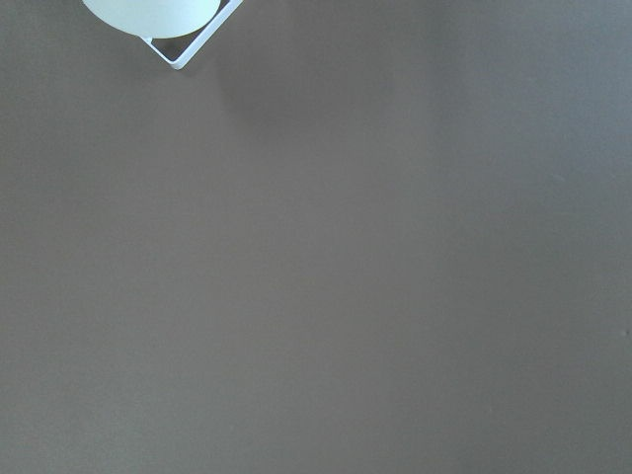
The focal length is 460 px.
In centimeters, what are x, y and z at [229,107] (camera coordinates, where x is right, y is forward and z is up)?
(-6.2, 33.0, 9.5)

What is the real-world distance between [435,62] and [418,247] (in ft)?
0.445

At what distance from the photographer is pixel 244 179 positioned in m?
0.335

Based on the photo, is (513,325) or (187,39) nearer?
(187,39)

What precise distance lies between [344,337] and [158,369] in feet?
0.463

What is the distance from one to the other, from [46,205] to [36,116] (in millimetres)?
64

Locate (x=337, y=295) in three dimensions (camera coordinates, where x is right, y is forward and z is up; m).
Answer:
(0.016, 0.346, -0.042)

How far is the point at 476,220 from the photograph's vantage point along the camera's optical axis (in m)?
0.347

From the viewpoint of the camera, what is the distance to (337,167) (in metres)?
0.338

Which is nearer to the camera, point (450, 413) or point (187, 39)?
point (187, 39)

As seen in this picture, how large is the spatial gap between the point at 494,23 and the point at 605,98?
4.03 inches

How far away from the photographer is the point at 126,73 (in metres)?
0.324

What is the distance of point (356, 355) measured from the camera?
35.1 centimetres

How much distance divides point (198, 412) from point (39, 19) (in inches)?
11.96

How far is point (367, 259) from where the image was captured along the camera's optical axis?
1.132 ft

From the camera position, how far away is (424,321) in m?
0.352

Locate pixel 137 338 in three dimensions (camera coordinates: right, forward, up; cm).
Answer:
(-13.3, 34.1, -7.3)

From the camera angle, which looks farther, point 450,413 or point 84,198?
point 450,413

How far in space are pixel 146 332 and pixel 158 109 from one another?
16.3 centimetres

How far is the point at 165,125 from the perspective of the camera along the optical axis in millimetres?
328

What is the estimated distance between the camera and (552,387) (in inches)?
14.24
